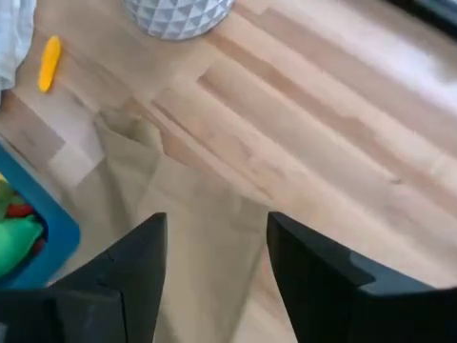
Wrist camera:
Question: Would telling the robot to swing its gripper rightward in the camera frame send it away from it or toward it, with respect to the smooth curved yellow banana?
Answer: away from it

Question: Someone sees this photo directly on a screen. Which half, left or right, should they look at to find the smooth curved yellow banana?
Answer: left

